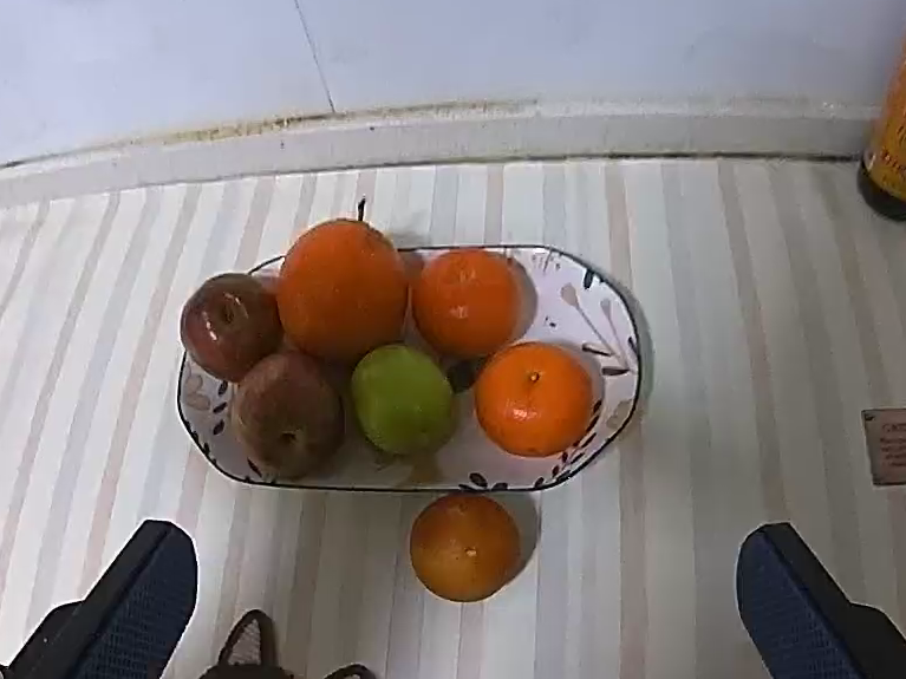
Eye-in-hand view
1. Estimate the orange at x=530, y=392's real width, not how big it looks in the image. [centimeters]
6
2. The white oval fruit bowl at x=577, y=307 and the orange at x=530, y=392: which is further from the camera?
white oval fruit bowl
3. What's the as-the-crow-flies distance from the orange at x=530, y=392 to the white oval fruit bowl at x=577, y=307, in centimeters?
9
